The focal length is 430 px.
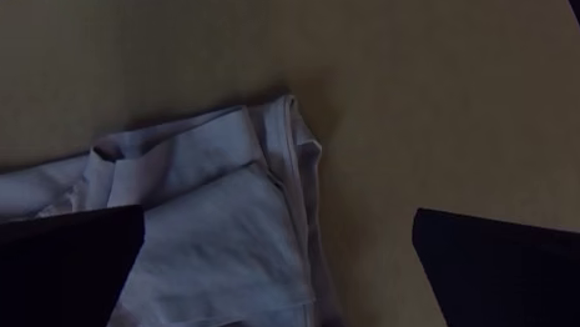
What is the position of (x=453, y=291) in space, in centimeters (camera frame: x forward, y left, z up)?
(9.0, -3.7, -3.0)

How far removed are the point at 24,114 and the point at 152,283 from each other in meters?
0.22

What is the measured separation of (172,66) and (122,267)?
288 mm

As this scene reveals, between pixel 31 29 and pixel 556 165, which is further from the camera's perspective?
pixel 31 29

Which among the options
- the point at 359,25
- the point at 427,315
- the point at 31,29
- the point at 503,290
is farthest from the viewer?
the point at 31,29

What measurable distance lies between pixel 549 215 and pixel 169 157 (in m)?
0.32

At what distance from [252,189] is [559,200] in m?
0.25

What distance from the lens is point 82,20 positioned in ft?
1.22

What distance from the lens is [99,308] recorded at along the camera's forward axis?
8.3 cm

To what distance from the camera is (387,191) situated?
0.33m

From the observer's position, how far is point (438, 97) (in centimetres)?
32.9

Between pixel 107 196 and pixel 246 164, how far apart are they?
0.12 m

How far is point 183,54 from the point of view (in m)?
0.35

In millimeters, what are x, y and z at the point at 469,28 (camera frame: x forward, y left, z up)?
(333, -155, 113)

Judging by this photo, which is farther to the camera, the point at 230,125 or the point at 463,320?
the point at 230,125

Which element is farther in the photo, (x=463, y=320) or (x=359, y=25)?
(x=359, y=25)

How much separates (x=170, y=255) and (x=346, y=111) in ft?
0.57

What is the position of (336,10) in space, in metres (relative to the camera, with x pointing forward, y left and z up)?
(0.346, -0.040, 0.129)

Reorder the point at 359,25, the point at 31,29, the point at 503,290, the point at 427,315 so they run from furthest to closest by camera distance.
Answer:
the point at 31,29
the point at 359,25
the point at 427,315
the point at 503,290

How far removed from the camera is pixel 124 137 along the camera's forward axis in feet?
1.10

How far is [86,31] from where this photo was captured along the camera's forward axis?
36.9cm

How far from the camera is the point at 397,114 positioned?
33.1 cm

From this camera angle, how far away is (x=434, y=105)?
329 mm
